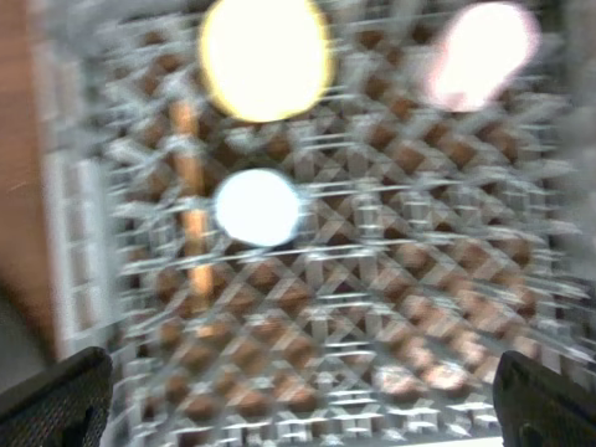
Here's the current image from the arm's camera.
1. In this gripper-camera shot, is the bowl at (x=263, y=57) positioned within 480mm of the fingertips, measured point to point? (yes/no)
yes
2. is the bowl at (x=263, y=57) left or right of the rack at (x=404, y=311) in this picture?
left
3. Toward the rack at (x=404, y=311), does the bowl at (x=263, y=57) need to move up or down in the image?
down
